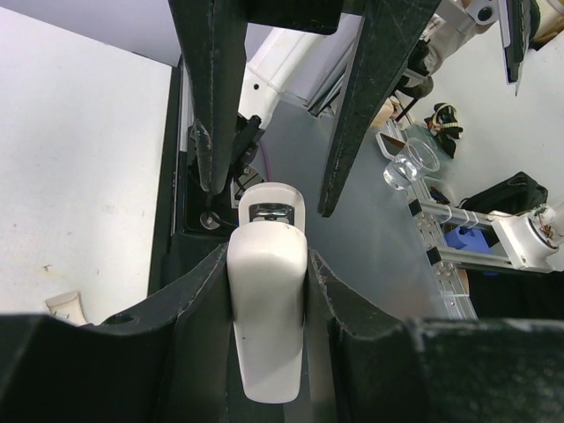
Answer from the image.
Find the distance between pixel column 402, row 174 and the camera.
761 mm
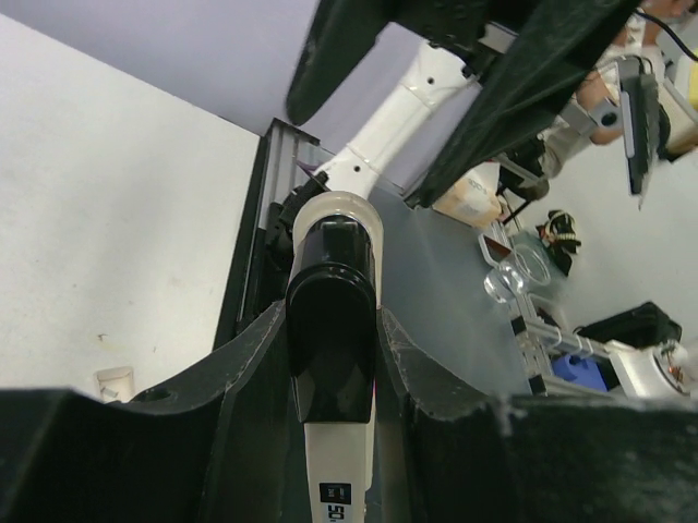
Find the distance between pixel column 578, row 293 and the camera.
2315 mm
